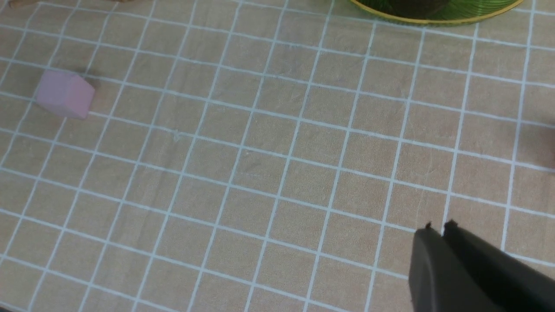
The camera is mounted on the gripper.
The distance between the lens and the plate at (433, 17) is 15.0 in.
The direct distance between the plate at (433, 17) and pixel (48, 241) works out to 16.9 in.
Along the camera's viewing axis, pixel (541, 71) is 14.4 in out.
